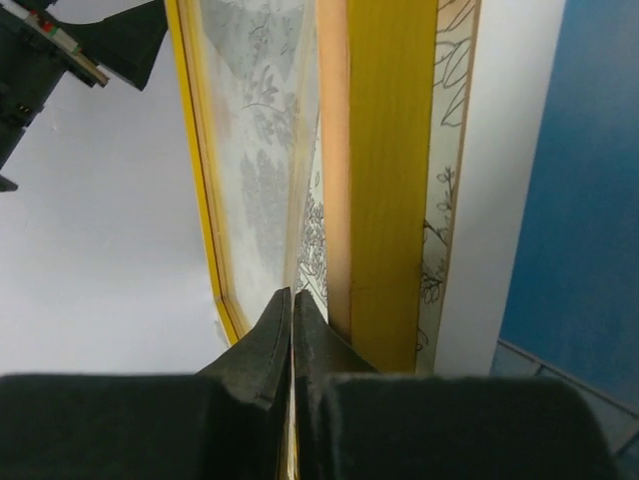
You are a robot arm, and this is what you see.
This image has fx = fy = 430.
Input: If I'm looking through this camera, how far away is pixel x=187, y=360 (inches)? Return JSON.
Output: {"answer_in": 27.1}
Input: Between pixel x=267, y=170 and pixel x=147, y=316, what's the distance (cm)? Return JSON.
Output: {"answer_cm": 47.3}
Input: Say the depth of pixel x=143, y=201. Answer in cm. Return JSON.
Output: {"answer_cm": 52.2}
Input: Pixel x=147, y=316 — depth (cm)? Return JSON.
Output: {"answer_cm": 61.3}
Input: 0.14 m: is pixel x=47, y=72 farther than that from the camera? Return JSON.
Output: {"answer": true}
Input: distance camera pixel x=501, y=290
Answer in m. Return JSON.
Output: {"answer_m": 0.081}
